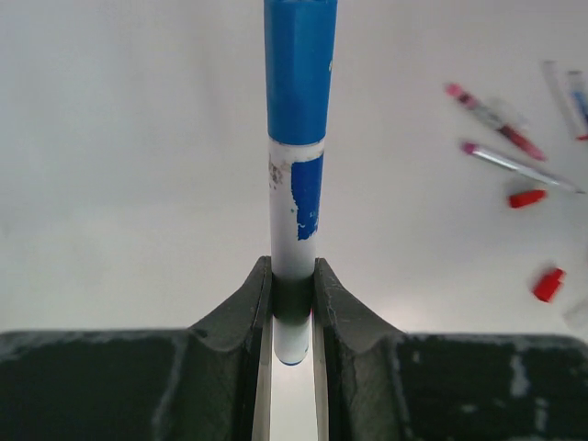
Pixel (514, 329) sits 338 millimeters from the camera.
The depth at pixel (210, 55) is 282 millimeters.
In this image, the depth of pixel (63, 323) is roughly 264 millimeters.
Weighing pixel (403, 201) against pixel (113, 196) for camera distance, the nearer is pixel (113, 196).
The distance from pixel (210, 55) to pixel (514, 329) is 367 millimeters.
